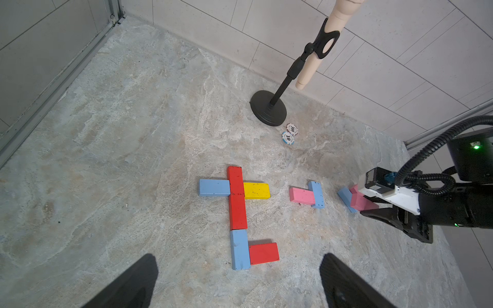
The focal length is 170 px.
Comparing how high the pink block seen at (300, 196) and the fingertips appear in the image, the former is higher.
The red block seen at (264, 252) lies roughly 248 mm from the fingertips.
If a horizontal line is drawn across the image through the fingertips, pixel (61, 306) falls below it.
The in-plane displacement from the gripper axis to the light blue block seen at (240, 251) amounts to 2 mm to the right and 179 mm down.
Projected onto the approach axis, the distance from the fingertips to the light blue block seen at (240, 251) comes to 138 mm.
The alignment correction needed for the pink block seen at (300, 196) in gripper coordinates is 141 mm to the right and 159 mm down.
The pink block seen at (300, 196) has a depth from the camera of 396 mm.
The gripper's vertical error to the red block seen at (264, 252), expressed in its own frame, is 195 mm down.
